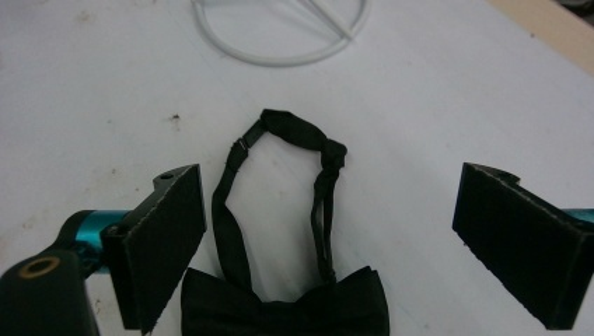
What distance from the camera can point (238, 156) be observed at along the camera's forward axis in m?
0.181

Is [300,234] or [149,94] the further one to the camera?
[149,94]

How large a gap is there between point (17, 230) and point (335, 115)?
0.201 meters

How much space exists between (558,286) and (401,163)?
126mm

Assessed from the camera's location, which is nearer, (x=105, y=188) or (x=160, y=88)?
(x=105, y=188)

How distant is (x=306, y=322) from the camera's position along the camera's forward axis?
13.9cm

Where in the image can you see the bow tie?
(280, 279)

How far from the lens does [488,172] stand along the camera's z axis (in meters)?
0.086

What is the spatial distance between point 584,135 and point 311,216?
0.181 metres

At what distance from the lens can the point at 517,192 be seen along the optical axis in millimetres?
74

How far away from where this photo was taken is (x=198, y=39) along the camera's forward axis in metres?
0.228

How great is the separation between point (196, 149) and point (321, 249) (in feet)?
0.324

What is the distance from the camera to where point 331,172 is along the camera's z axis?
0.178 m

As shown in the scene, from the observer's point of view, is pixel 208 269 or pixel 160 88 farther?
pixel 160 88

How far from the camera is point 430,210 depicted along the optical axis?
175 millimetres

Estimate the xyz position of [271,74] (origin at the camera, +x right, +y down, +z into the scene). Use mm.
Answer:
(-18, -65, 214)

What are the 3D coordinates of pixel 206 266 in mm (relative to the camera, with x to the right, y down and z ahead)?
(-49, 54, 165)

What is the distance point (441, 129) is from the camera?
19.4 cm
